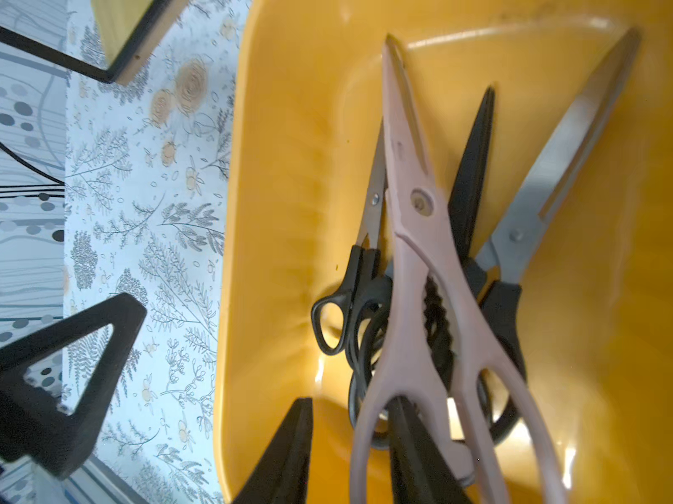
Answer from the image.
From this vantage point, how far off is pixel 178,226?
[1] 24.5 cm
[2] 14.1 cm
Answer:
[1] 24.5 cm
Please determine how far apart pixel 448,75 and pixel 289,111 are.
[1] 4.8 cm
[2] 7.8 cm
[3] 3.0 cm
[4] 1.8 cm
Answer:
[2] 7.8 cm
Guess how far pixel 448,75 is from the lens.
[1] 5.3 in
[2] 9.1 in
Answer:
[1] 5.3 in
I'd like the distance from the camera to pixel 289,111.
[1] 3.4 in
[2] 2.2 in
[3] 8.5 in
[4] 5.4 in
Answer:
[4] 5.4 in
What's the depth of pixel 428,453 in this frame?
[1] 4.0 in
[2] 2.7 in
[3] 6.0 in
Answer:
[2] 2.7 in
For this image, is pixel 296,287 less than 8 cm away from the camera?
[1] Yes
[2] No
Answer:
[2] No
